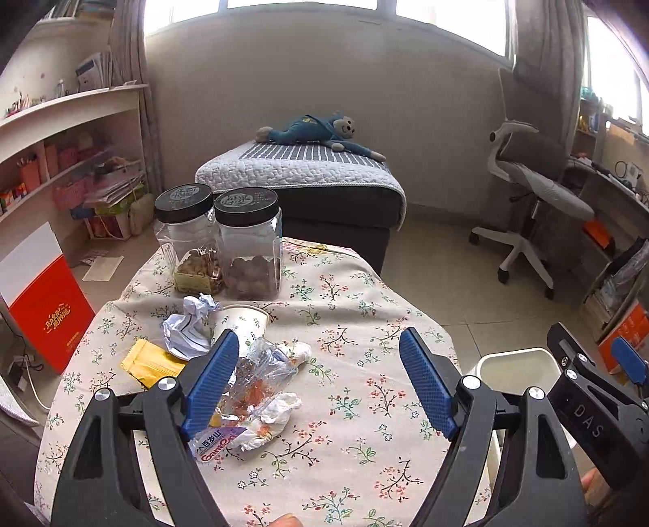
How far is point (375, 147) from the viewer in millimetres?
1093

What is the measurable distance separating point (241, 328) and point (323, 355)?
0.374 feet

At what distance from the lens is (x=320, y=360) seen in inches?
12.44

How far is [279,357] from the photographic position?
270 millimetres

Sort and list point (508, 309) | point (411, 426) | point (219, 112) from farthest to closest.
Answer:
point (219, 112), point (508, 309), point (411, 426)

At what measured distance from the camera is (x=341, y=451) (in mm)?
219

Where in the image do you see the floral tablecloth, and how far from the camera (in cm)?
(349, 410), 26.1 cm

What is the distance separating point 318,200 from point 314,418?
49.0 cm

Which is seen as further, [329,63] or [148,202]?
[148,202]

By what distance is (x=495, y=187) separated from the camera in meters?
1.11

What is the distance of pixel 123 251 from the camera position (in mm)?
890

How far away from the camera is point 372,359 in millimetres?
321

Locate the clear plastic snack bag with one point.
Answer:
(260, 379)

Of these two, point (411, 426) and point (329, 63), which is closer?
point (411, 426)

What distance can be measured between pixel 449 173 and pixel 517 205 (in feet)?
1.51

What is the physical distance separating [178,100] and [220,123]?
0.28 meters

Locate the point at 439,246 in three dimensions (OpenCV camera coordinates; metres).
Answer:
(0.568, -0.106, 1.092)

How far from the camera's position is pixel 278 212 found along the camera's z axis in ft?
1.13

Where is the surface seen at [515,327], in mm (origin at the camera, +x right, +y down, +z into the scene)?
(727, 219, 702)
